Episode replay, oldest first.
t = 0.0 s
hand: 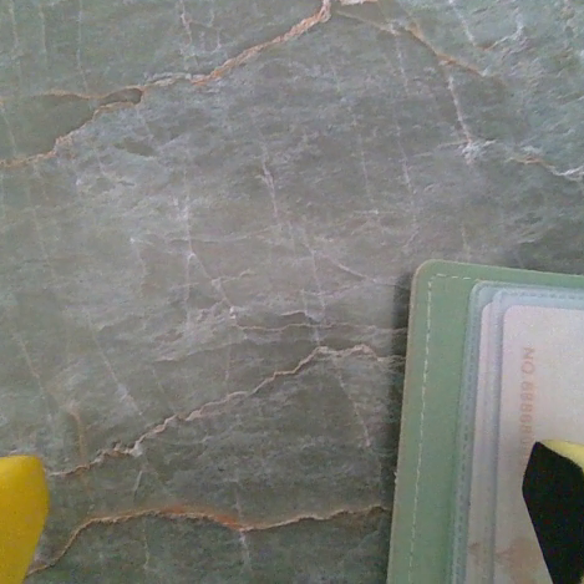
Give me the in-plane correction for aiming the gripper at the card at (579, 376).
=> right by 63 mm / up by 9 mm
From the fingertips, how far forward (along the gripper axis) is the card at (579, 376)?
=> 17 mm
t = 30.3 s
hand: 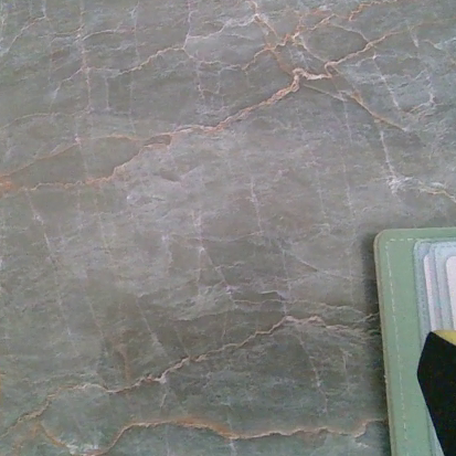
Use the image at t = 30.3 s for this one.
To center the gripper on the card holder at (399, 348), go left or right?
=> right
